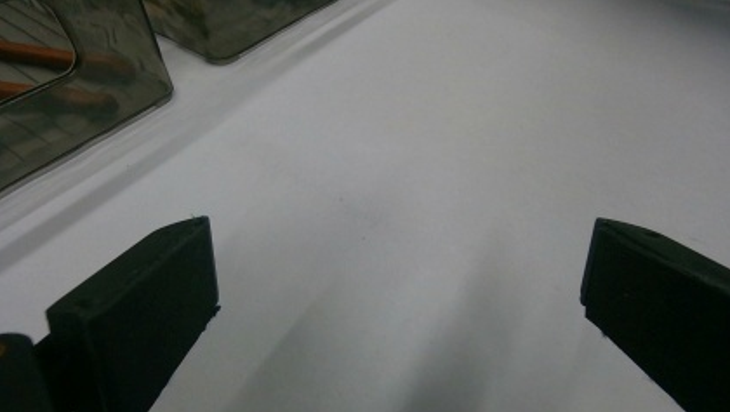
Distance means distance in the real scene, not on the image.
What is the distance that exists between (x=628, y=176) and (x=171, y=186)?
0.684ft

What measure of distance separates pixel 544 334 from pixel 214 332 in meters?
0.111

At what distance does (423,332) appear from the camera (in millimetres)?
127

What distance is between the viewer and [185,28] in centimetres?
20.0

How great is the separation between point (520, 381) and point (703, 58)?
0.275 m

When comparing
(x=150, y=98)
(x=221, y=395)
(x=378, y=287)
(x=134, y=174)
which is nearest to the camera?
(x=221, y=395)

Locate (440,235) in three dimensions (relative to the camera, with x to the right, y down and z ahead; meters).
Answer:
(0.030, 0.012, 0.151)

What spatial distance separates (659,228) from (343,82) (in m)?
0.166

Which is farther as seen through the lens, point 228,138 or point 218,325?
point 228,138

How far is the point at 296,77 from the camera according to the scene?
0.676ft

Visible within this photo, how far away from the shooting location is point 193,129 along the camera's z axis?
17.6 centimetres

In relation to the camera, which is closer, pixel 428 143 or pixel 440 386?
pixel 440 386

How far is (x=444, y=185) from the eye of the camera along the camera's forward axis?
0.168 meters

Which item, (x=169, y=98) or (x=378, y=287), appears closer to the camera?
(x=378, y=287)

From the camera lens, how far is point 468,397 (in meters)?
0.115

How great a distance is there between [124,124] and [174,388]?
0.123 meters

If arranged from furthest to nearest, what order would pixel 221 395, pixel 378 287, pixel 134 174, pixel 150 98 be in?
pixel 150 98
pixel 134 174
pixel 378 287
pixel 221 395

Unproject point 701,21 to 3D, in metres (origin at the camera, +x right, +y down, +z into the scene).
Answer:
(0.259, -0.142, 0.289)

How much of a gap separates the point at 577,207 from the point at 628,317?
0.103 meters

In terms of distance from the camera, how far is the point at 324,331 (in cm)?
12.4

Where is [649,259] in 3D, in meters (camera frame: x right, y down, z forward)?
(0.052, 0.010, 0.069)

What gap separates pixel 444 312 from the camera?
5.18 inches

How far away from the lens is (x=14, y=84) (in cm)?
16.8
